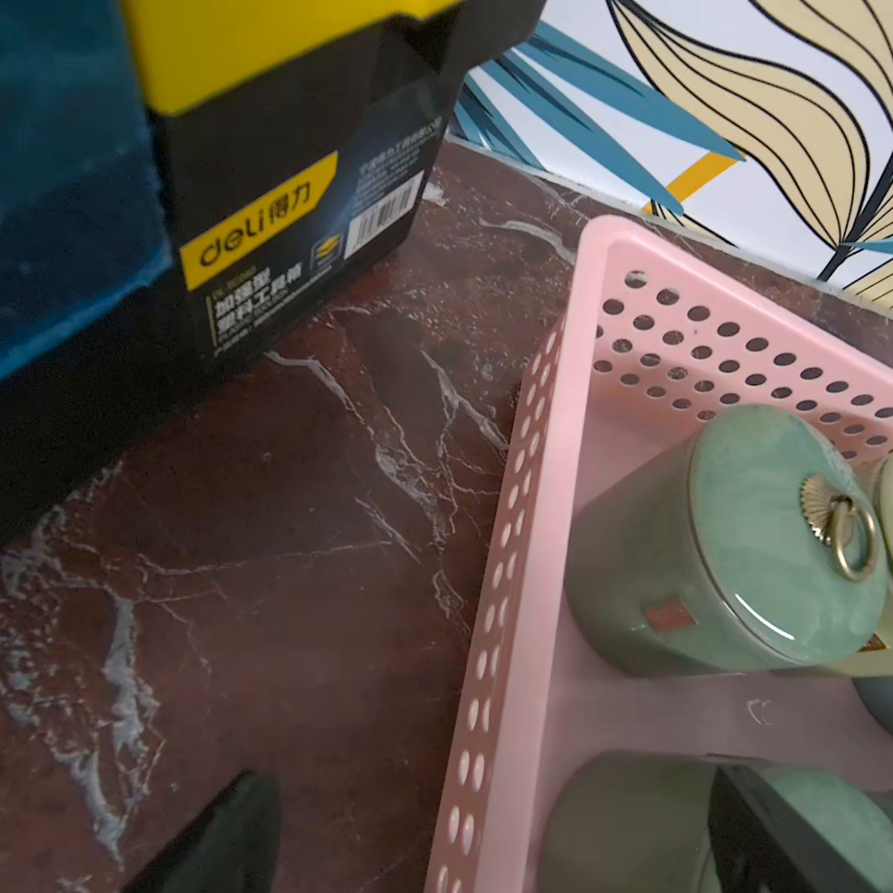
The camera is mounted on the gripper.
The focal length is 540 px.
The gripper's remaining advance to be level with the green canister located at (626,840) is 1.4in.
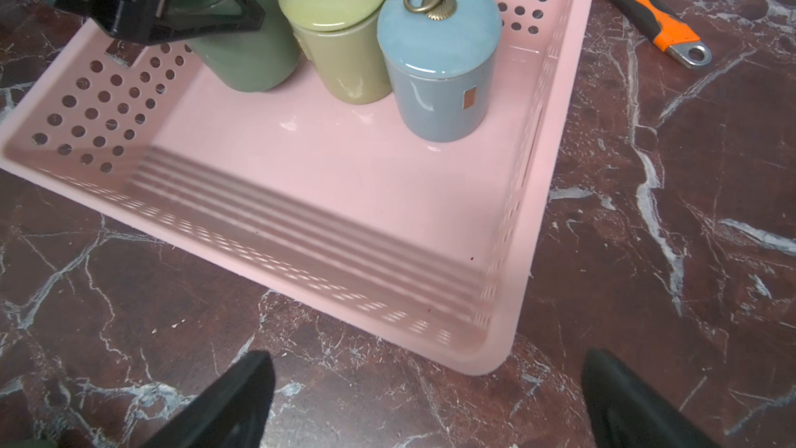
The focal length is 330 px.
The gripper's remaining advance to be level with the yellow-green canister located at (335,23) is 6.8in.
